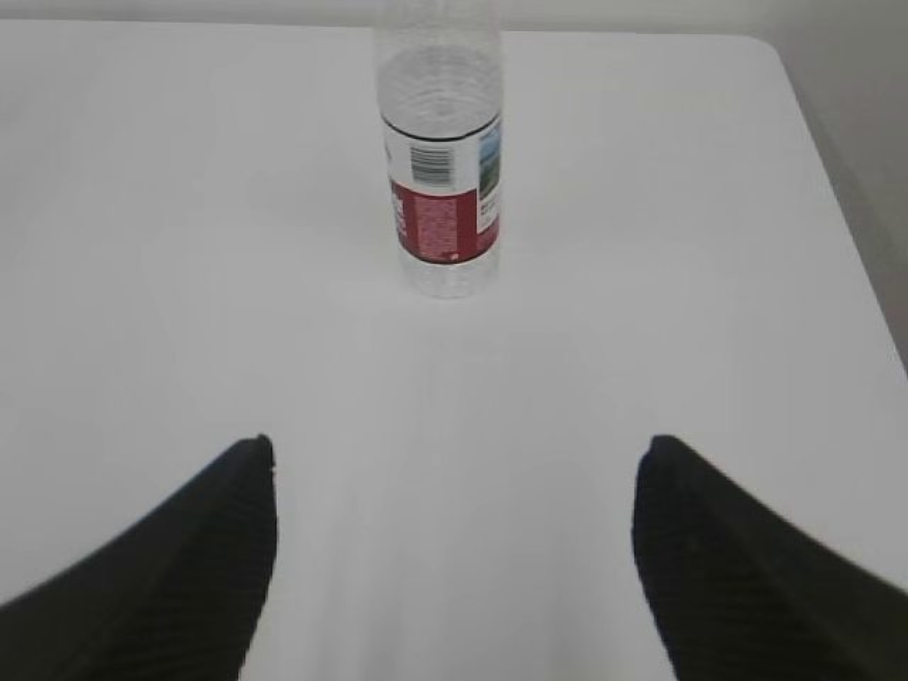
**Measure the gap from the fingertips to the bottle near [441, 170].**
approx 24.9cm

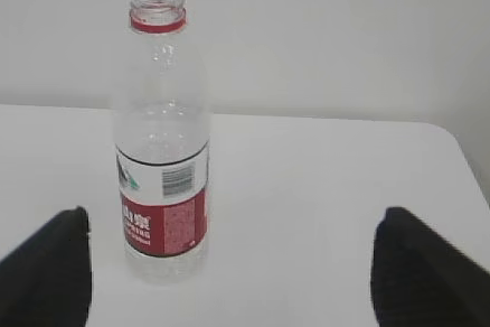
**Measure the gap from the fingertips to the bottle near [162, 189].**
approx 23.6cm

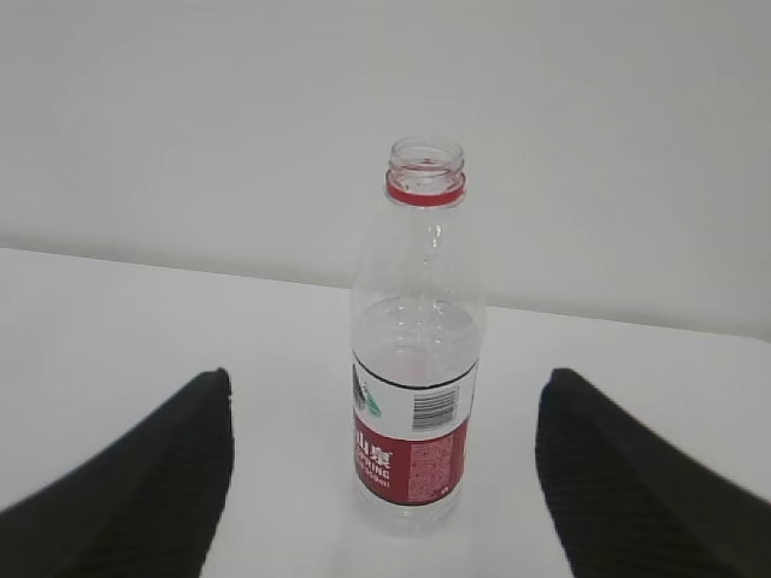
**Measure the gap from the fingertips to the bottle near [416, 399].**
approx 15.2cm

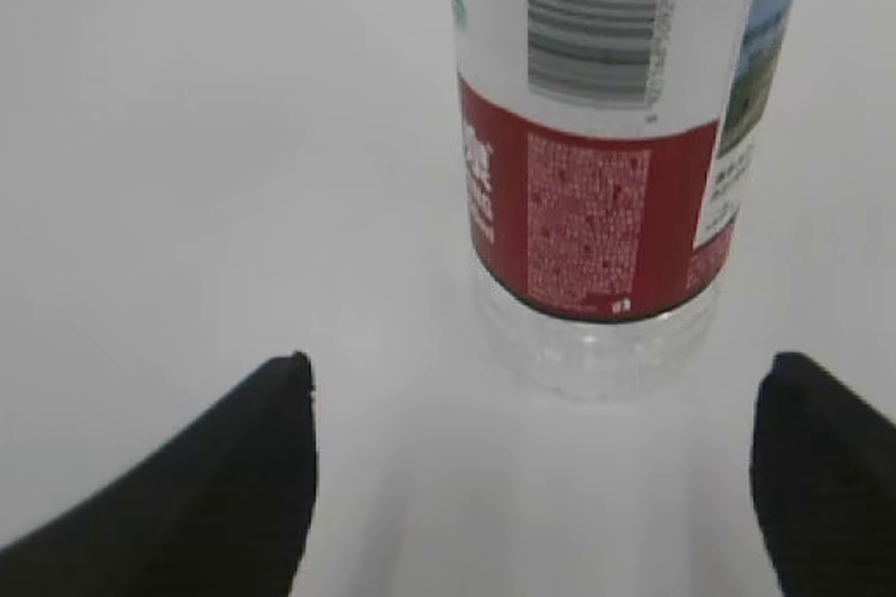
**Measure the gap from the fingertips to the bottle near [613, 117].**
approx 4.8cm

